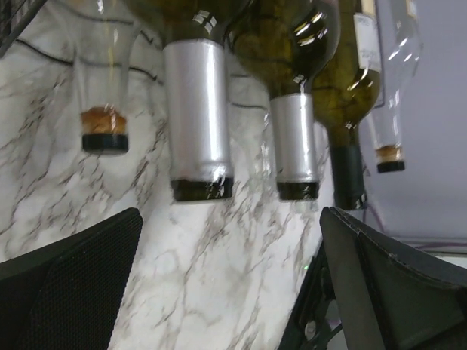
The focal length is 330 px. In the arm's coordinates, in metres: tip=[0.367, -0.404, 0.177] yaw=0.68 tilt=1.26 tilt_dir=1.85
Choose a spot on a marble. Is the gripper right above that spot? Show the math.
Marble: pixel (19, 191)
Where the gripper would land: (74, 224)
Error right in the image ≈ -0.038 m
Error up in the image ≈ 0.021 m
Image right, in the arm's axes = (cos(yaw), sin(yaw)) = (cos(0.68), sin(0.68)) = (0.778, 0.629)
Image up, in the arm's axes = (-sin(yaw), cos(yaw)) = (-0.629, 0.778)
Move = error right · image right + error up · image up = -0.038 · (0.778, 0.629) + 0.021 · (-0.629, 0.778) = (-0.043, -0.008) m
New position = tip + move = (0.367, -0.404) + (-0.043, -0.008) = (0.324, -0.412) m
Distance to move = √((-0.043)² + (-0.008)²) = 0.044 m
Lined up (within 0.02 m)? 0.044 ≥ 0.02, so no
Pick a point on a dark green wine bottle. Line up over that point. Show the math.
Dark green wine bottle: pixel (345, 89)
Where the gripper would land: (74, 224)
Error right in the image ≈ 0.135 m
Error up in the image ≈ 0.108 m
Image right, in the arm's axes = (cos(yaw), sin(yaw)) = (cos(0.68), sin(0.68)) = (0.778, 0.629)
Image up, in the arm's axes = (-sin(yaw), cos(yaw)) = (-0.629, 0.778)
Move = error right · image right + error up · image up = 0.135 · (0.778, 0.629) + 0.108 · (-0.629, 0.778) = (0.037, 0.169) m
New position = tip + move = (0.367, -0.404) + (0.037, 0.169) = (0.404, -0.235) m
Distance to move = √(0.037² + 0.169²) = 0.173 m
Lined up already (within 0.02 m)? 0.173 ≥ 0.02, so no
